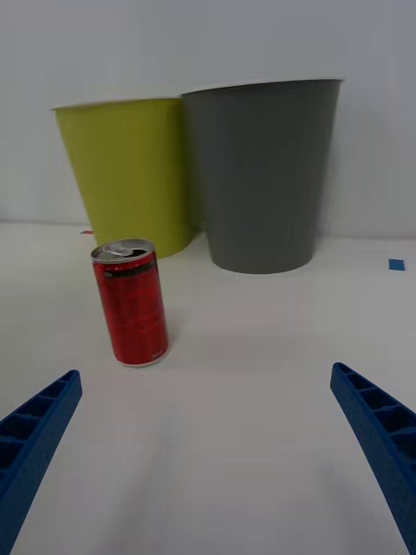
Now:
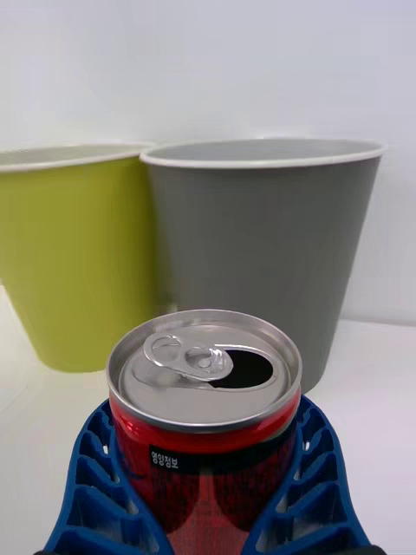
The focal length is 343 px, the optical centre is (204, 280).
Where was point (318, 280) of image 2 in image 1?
[293, 169]
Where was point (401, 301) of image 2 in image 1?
[380, 219]
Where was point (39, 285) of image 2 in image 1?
[108, 189]
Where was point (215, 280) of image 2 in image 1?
[224, 171]
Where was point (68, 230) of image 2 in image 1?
[130, 146]
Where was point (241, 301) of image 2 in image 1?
[242, 185]
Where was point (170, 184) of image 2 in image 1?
[196, 105]
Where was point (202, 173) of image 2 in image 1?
[214, 92]
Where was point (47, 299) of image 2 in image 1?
[112, 200]
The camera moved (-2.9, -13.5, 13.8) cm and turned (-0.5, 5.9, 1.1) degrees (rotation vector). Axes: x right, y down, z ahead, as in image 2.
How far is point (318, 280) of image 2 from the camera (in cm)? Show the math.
Match in image 1: (293, 169)
Lens distortion: small
With the camera's turn undone = (293, 169) rotated by (0.5, -5.9, -1.1) degrees = (254, 167)
Parallax in y = 167 - 280 = -113 px
Pixels from centre = 167 - 280 = -113 px
Depth = (focal length * move down - pixels from centre * move ahead) / parallax = (343 * (-13.5) - (-113) * 13.8) / (-113) = (-4630.5 - (-1559.4)) / (-113) = -3071.1 / (-113) = 27.2 cm
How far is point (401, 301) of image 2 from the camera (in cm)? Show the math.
Match in image 1: (380, 219)
Lens distortion: small
With the camera's turn undone = (380, 219) rotated by (0.5, -5.9, -1.1) degrees = (337, 216)
Parallax in y = 216 - 301 = -85 px
Pixels from centre = 216 - 280 = -64 px
Depth = (focal length * move down - pixels from centre * move ahead) / parallax = (343 * (-13.5) - (-64) * 13.8) / (-85) = (-4630.5 - (-883.2)) / (-85) = -3747.3 / (-85) = 44.1 cm
